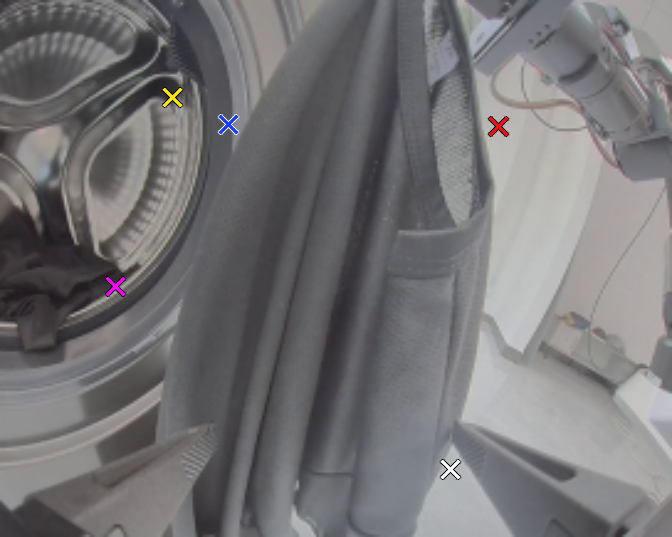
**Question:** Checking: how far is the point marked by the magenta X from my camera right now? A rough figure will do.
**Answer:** about 23 centimetres

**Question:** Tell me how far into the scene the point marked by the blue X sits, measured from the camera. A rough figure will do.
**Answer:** about 19 centimetres

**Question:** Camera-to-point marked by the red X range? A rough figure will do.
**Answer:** about 192 centimetres

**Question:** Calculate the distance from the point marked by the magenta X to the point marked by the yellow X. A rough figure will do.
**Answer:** about 35 centimetres

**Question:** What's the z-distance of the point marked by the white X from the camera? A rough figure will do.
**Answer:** about 49 centimetres

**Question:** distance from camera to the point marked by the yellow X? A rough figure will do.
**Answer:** about 35 centimetres

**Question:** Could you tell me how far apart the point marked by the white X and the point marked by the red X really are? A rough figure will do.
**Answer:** about 261 centimetres

